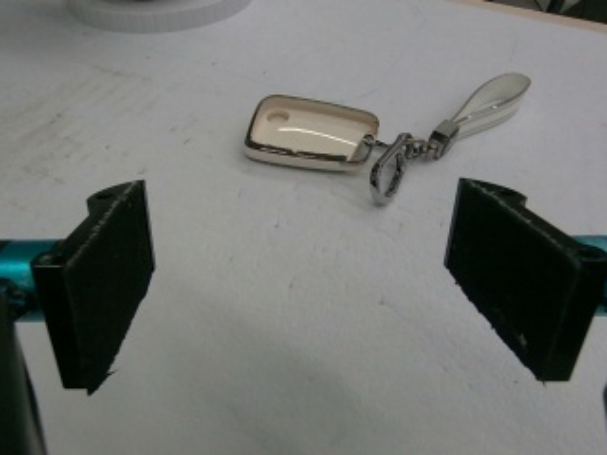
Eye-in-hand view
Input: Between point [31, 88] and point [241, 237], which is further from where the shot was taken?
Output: point [31, 88]
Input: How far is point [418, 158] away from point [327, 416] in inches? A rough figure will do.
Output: 6 in
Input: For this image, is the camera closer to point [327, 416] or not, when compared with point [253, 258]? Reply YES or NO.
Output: YES
